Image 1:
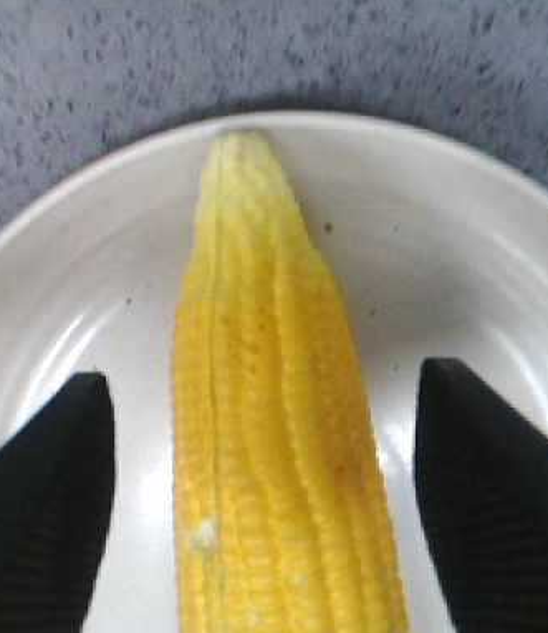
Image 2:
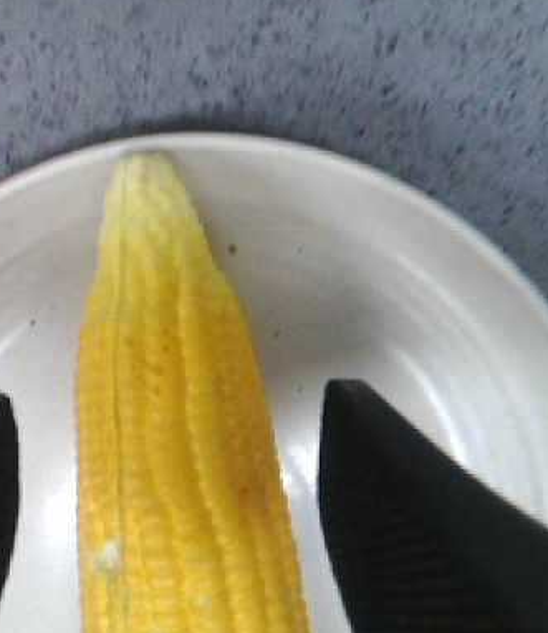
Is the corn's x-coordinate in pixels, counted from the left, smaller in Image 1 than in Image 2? no
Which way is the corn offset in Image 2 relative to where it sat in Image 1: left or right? left
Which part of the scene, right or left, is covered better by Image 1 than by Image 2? left
